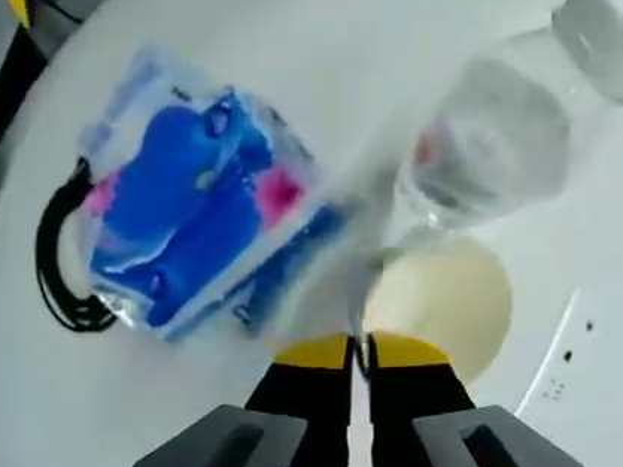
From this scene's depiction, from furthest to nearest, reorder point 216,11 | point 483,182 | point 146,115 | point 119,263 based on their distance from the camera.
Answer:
point 216,11
point 146,115
point 119,263
point 483,182

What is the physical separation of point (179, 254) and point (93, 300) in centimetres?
10.2

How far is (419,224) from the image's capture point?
20.1 cm

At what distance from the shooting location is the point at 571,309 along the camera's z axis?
0.187 meters

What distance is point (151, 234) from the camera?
161mm

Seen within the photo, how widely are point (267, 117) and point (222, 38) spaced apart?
10.0 cm

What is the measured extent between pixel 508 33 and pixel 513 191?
0.837 ft

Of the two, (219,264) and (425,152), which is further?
(219,264)

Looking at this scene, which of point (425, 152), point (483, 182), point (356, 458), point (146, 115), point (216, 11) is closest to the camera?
point (483, 182)

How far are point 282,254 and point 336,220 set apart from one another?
3.6 centimetres

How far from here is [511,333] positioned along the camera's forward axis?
0.188 m

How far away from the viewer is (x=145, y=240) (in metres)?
0.159

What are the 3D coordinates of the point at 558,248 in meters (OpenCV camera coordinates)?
(0.192, 0.019, 0.194)

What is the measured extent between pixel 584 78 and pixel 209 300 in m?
0.192

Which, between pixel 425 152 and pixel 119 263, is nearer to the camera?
pixel 425 152

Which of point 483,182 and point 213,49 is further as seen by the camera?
point 213,49

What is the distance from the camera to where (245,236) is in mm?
178

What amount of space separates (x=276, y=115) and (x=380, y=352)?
173mm

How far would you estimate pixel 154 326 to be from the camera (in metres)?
0.161

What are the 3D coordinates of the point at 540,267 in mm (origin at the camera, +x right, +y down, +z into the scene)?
(170, 32, 193)

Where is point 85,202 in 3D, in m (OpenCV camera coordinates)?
(-0.149, -0.014, 0.168)

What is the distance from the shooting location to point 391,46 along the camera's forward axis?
8.67 inches

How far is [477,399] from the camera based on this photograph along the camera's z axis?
0.182 meters
